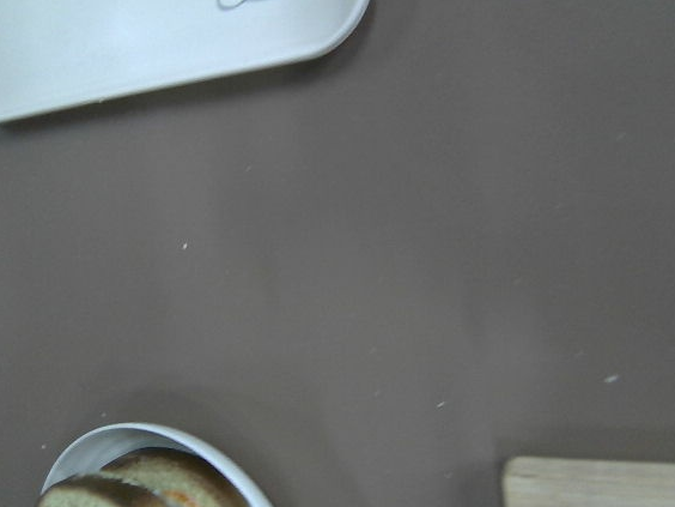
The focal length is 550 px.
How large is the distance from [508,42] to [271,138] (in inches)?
4.76

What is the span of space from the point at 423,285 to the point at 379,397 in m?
0.060

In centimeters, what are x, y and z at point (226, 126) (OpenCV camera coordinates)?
(-5.9, -6.8, 29.5)

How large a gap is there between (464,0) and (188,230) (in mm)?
184

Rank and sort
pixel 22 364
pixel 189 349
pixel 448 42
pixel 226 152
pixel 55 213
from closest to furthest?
pixel 448 42 < pixel 226 152 < pixel 189 349 < pixel 55 213 < pixel 22 364

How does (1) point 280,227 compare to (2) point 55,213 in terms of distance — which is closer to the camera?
(1) point 280,227

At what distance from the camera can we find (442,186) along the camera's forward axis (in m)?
0.250

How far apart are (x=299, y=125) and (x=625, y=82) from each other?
0.471 ft

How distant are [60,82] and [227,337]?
19.5cm

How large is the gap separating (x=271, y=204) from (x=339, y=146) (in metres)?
0.048

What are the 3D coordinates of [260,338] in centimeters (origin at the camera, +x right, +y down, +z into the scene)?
(-4.2, 4.6, 29.7)

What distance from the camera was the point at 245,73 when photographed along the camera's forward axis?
0.941ft

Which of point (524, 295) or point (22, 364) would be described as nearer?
point (524, 295)

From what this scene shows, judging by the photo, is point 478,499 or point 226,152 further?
point 226,152

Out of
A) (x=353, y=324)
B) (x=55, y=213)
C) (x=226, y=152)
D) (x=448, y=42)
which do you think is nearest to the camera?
(x=448, y=42)

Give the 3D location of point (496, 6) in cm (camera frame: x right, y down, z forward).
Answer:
(6.7, -10.4, 23.3)

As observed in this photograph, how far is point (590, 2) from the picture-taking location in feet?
0.718

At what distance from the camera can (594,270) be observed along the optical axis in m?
0.227

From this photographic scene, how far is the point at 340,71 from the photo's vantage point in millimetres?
265

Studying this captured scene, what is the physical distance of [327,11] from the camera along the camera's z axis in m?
0.261

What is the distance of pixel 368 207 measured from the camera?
0.265 m

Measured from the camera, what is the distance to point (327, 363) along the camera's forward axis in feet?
0.925

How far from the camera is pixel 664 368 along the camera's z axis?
0.220m
